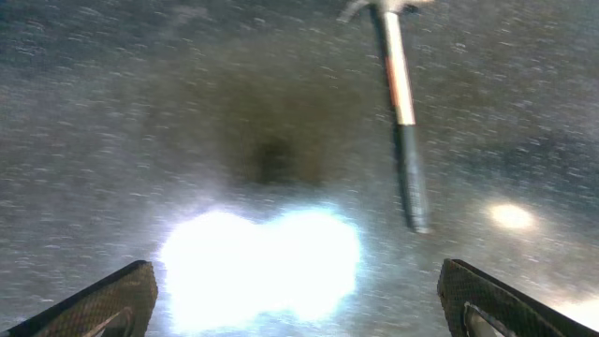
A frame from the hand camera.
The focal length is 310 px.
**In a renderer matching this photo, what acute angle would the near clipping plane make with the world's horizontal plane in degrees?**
around 4°

